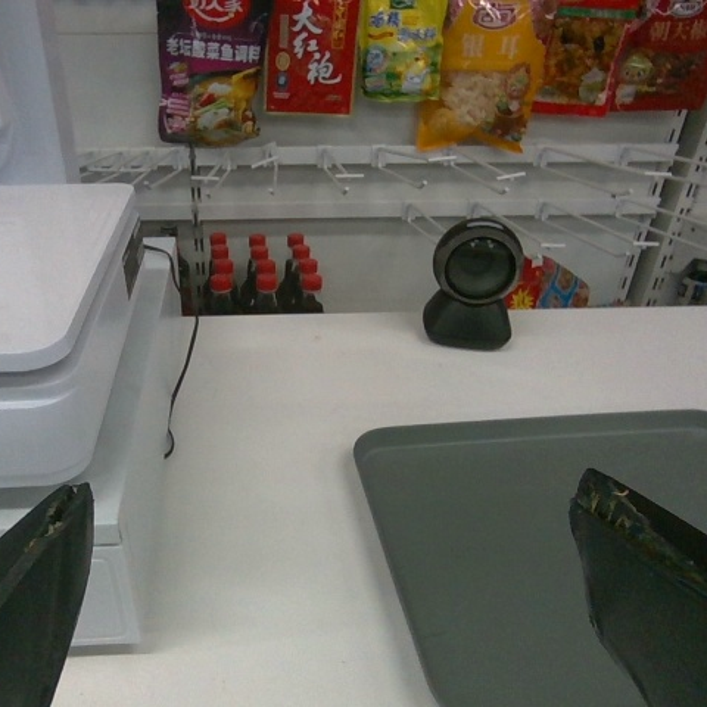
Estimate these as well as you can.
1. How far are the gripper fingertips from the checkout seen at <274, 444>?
Approximately 41 cm.
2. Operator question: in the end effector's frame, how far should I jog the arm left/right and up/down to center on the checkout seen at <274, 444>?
Left: 1 cm, then down: 25 cm.
